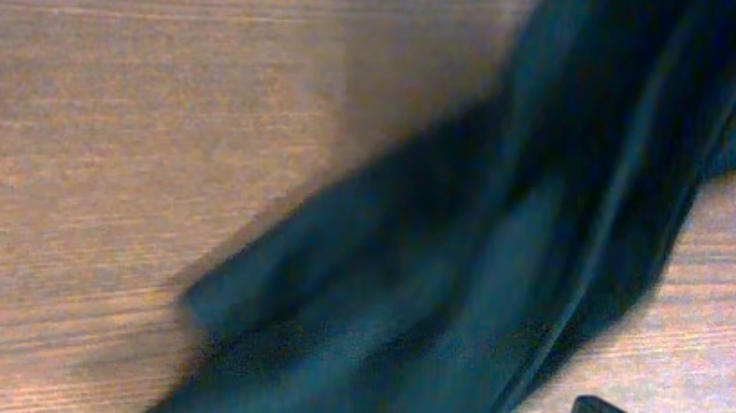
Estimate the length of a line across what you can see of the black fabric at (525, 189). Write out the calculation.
Actual span ~ 13.3 cm
Endpoints: (459, 116), (631, 306)
Apparent span = sqrt((631 - 459)**2 + (306 - 116)**2) = 256 px
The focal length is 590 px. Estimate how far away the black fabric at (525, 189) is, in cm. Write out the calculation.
Distance from the camera = focal length * actual span / apparent span = 590 * 13.3 / 256 = 30.7 cm
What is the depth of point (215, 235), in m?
0.279
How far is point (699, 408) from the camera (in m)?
0.301
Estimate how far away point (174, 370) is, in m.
0.262
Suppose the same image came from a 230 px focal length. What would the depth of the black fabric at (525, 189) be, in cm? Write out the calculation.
Distance from the camera = focal length * actual span / apparent span = 230 * 13.3 / 256 = 11.9 cm
